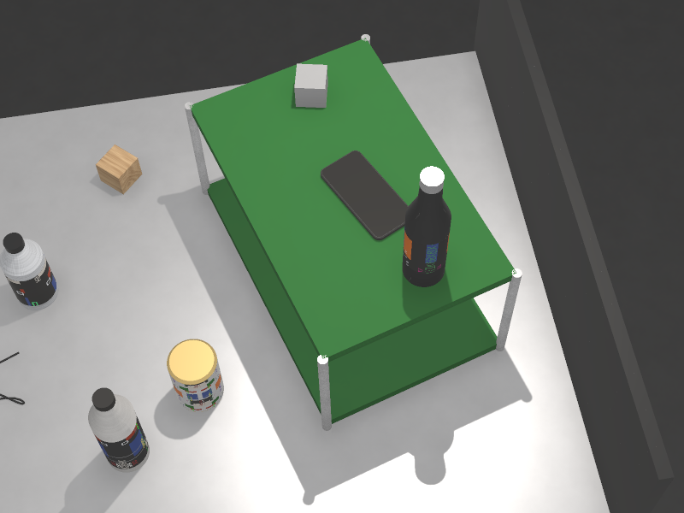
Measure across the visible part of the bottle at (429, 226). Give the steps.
Actual size ≈ 5.7 cm
Edge pixels: (404, 225), (449, 228)
Size in pixels = sqrt((449 - 404)^2 + (228 - 225)^2) = 45 px
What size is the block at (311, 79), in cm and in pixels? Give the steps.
Actual size ≈ 6.4 cm
Edge pixels: (311, 64), (311, 107)
Size in pixels = 107 - 64 = 43 px
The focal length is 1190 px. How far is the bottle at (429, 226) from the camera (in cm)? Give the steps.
Distance = focal length * actual size / size in pixels = 1190 * 5.7 / 45 = 150.7 cm
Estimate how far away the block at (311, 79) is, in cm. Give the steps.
Distance = focal length * actual size / size in pixels = 1190 * 6.4 / 43 = 177.1 cm
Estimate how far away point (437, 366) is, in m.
1.84
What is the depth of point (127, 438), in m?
1.68
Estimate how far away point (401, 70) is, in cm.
215.5
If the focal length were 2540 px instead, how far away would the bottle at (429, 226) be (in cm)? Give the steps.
Distance = focal length * actual size / size in pixels = 2540 * 5.7 / 45 = 321.7 cm
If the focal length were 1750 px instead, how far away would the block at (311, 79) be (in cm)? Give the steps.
Distance = focal length * actual size / size in pixels = 1750 * 6.4 / 43 = 260.5 cm
